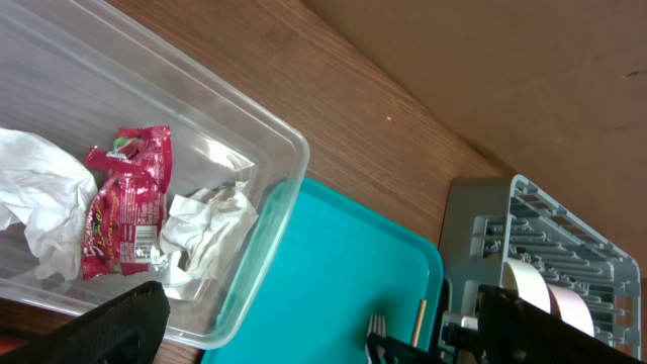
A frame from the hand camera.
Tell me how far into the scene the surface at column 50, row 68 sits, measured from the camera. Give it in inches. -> Approximately 11.2in.
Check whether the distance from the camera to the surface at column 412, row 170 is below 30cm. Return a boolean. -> false
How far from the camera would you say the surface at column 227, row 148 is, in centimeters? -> Close to 36.3cm.
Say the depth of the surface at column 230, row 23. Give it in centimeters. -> About 38.2cm from the camera.
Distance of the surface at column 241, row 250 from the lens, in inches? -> Somewhere near 13.4in.
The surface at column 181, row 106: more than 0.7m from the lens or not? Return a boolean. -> false
